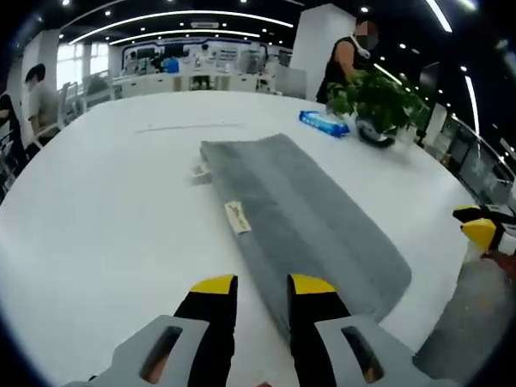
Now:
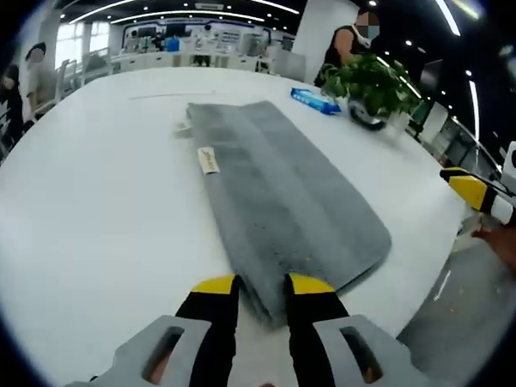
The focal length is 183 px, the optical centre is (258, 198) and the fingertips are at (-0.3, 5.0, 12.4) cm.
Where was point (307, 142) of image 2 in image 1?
[324, 175]
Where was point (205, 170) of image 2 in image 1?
[235, 228]
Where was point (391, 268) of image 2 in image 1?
[410, 298]
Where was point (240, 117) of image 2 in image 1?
[257, 153]
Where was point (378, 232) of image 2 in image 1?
[398, 267]
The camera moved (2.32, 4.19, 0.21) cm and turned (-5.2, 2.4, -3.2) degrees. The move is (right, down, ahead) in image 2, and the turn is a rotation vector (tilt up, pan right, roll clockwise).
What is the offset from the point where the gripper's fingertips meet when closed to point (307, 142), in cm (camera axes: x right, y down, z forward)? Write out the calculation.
Same point in image 1: (324, 175)
Lens distortion: too large to triangulate
Depth ≈ 27.9 cm
Right of the camera ≈ 8.1 cm
Down from the camera ≈ -9.2 cm
From the fingertips = (right, down, depth) − fingertips = (8.1, -9.2, 27.9) − (-0.3, 5.0, 12.4) = (8.4, -14.2, 15.5) cm
Would closing now pinch that exact spot? no
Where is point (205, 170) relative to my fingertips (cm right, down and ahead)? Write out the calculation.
Same point in image 1: (235, 228)
Lens distortion: small
With the camera's turn undone = (235, 228) rotated by (5.2, -2.4, 3.2) degrees = (226, 210)
Disparity in y = 210 − 170 = 40 px
Pixels from centre = 210 − 198 = 12 px
Depth = (focal length × move down − pixels from centre × move ahead) ÷ disparity = (183 × 4.19 − 12 × 0.21) ÷ 40 = (766.77 − 2.52) ÷ 40 = 764.25 ÷ 40 = 19.1 cm
Right of the camera ≈ -5.7 cm
Down from the camera ≈ -3.1 cm
From the fingertips = (right, down, depth) − fingertips = (-5.7, -3.1, 19.1) − (-0.3, 5.0, 12.4) = (-5.4, -8.1, 6.7) cm
Would closing now pinch that exact spot? no
